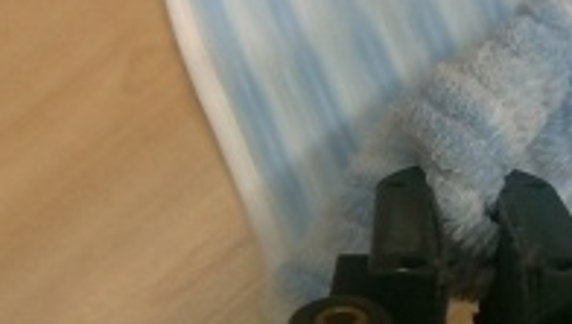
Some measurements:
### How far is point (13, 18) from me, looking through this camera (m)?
0.218 metres.

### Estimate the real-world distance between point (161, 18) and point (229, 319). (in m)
0.095 metres.

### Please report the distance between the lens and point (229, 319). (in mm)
174 millimetres.

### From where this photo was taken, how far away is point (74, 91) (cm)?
20.5 centimetres.

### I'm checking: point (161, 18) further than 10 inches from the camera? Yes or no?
No.

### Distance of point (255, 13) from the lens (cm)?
20.1 centimetres.

